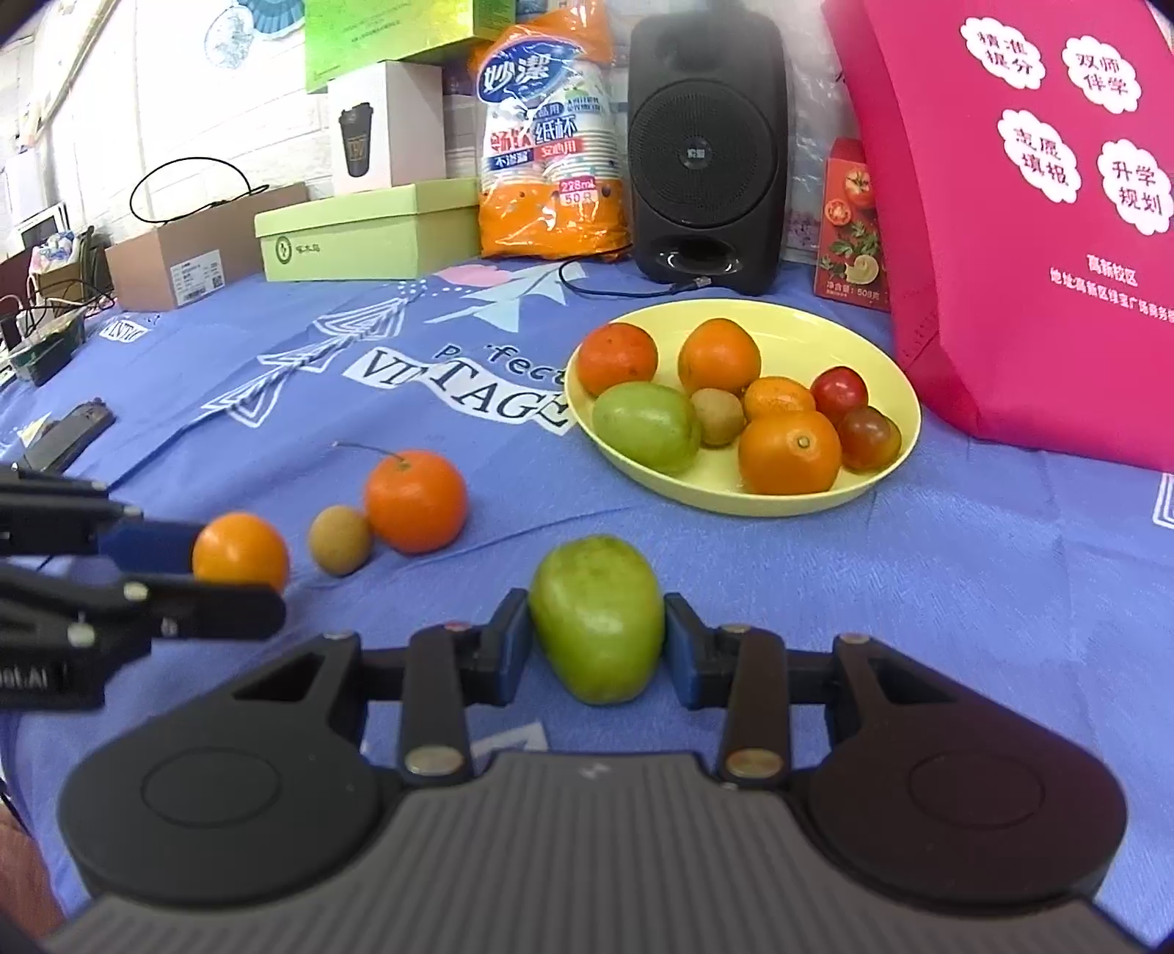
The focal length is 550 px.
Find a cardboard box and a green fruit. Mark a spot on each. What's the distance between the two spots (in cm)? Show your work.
Cardboard box: at (381, 147), depth ≈ 46.7 cm
Green fruit: at (596, 607), depth ≈ 11.9 cm
Gap across the image ≈ 42.9 cm
Depth gap = 46.7 - 11.9 = 34.8 cm
Distance = sqrt(gap across the image^2 + depth gap^2) = sqrt(42.9^2 + 34.8^2) = 55.2 cm
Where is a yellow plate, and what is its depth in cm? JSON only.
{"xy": [800, 346], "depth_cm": 31.5}
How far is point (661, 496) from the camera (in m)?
0.223
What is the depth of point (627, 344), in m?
0.265
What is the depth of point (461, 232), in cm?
49.7
